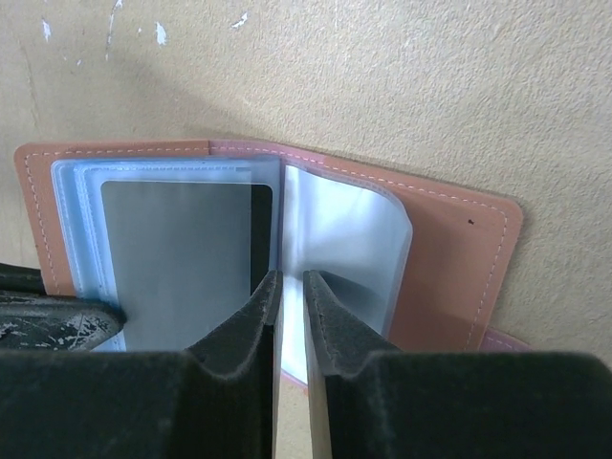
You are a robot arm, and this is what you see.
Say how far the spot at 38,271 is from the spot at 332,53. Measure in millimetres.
128 millimetres.

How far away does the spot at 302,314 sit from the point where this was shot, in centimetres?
15.5 centimetres.

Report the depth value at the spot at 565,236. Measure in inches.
4.2 inches.

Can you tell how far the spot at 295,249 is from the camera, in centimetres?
14.8 centimetres.

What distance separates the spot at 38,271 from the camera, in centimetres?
14.9 centimetres.

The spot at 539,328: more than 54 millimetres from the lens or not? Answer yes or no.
Yes.

